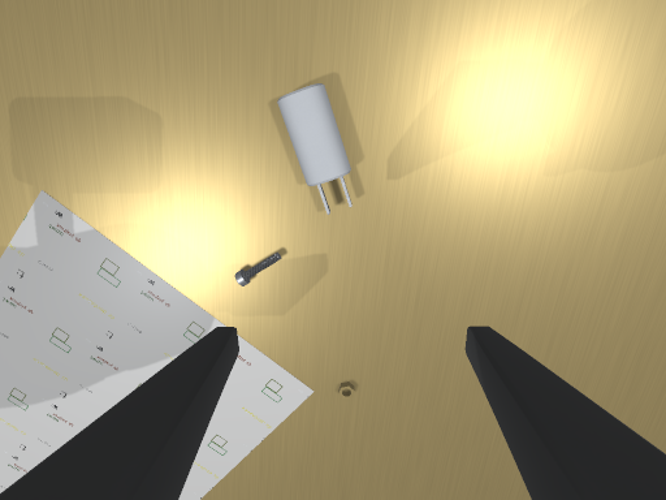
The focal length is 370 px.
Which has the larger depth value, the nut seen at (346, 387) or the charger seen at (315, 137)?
the nut

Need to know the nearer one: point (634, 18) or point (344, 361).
Point (634, 18) sits closer.

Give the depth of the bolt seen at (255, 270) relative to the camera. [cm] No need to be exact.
Depth: 22 cm.

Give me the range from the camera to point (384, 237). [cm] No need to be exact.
22 cm or so.

